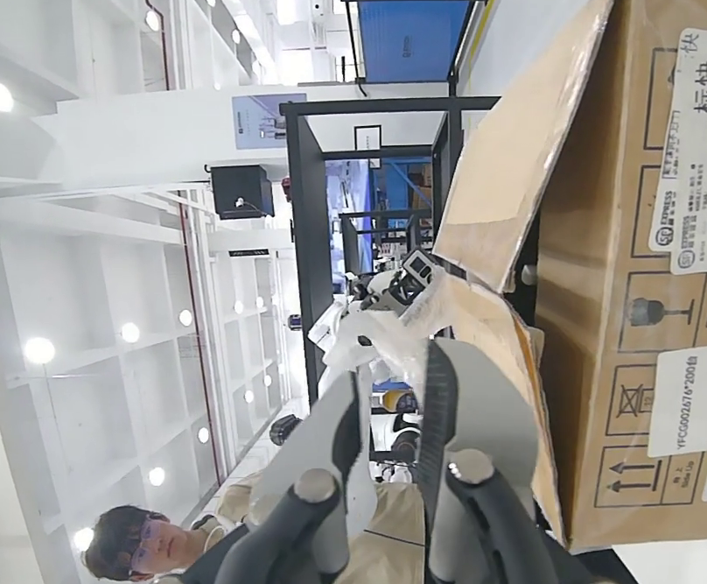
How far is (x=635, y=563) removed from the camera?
14.18 inches

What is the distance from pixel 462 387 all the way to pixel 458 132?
35.00 inches

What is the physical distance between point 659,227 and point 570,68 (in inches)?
2.75

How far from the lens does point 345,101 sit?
0.91 meters

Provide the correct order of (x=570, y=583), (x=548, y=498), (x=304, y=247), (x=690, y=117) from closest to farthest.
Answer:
1. (x=570, y=583)
2. (x=690, y=117)
3. (x=548, y=498)
4. (x=304, y=247)

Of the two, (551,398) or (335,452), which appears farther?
(551,398)

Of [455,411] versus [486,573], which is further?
[455,411]

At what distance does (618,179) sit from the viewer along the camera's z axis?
0.15 metres

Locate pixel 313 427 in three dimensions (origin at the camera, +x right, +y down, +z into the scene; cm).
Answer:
(-1.0, 3.2, 9.6)

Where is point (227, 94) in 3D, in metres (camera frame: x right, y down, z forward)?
(-0.985, -1.513, 3.594)

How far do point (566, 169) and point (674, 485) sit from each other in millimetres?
157

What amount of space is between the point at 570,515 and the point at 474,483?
0.484 ft

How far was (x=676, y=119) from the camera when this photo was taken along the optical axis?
14.1 cm

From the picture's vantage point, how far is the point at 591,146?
164 mm

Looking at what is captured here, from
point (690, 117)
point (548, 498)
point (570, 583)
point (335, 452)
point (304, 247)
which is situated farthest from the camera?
point (304, 247)

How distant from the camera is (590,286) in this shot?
167 mm

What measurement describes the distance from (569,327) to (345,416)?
138mm

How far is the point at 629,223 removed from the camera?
0.15m

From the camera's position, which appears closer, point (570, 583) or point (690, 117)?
point (570, 583)

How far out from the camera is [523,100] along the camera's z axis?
0.22m

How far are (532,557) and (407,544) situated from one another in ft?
3.19

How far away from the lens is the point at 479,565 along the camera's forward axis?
0.07 meters

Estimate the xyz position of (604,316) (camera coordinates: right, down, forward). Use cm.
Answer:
(10.0, 1.0, 15.6)
